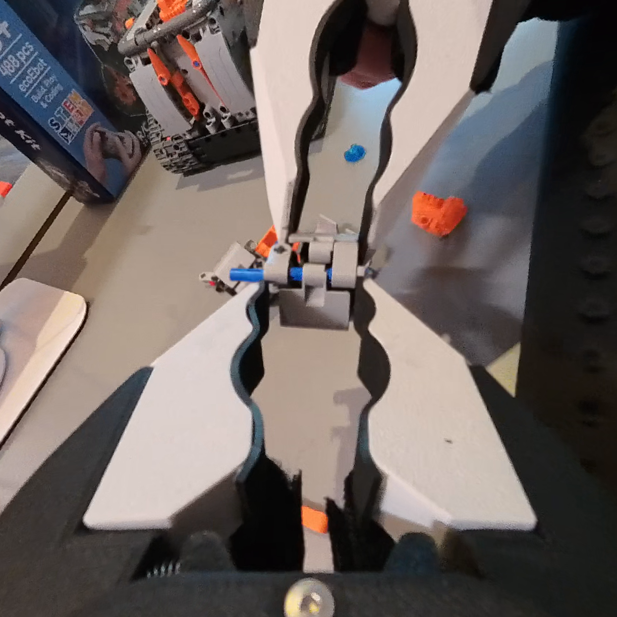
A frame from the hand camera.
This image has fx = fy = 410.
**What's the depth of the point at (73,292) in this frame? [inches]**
15.1 in

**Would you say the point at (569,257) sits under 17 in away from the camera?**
Yes

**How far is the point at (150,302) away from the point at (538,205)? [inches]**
10.9 in

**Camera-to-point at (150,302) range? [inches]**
12.9 in

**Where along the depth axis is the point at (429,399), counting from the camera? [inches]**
3.3 in

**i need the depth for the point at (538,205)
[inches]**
8.4 in

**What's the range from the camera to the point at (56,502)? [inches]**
2.5 in

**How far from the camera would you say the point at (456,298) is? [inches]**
8.6 in

